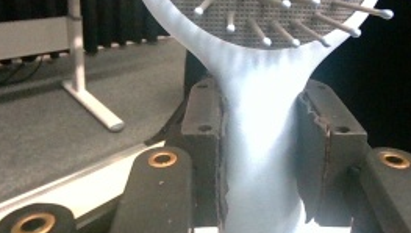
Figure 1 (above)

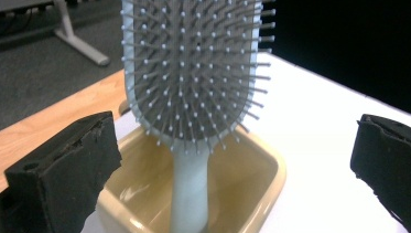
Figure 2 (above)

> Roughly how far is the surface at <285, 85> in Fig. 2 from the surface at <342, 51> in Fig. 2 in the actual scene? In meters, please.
0.18 m
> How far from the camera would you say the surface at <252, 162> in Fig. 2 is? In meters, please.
0.16 m
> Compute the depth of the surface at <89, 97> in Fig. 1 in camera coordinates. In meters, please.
1.63 m
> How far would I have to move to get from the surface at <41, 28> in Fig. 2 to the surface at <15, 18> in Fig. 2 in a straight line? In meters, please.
0.21 m
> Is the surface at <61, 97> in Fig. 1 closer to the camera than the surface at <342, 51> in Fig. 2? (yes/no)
no
